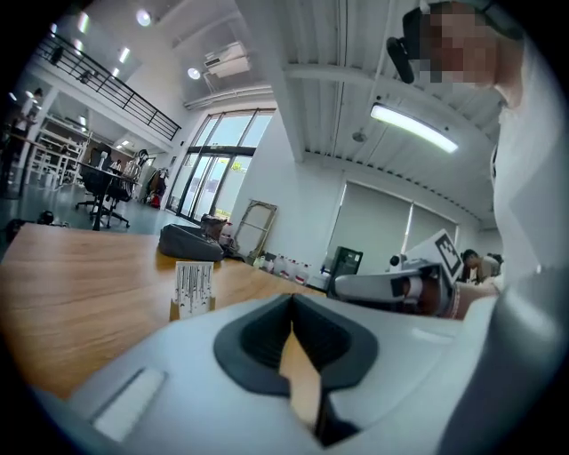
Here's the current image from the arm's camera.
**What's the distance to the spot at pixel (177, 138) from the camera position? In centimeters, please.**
398.1 cm or so.

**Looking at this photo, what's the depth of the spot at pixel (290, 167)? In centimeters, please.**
299.3 cm.

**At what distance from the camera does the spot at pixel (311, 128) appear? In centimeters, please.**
Approximately 208.9 cm.

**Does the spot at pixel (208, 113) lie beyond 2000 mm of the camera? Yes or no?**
Yes.

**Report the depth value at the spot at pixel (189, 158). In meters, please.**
That's 4.248 m.

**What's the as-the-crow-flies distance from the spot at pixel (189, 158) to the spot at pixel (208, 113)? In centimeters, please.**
It's about 215.9 cm.

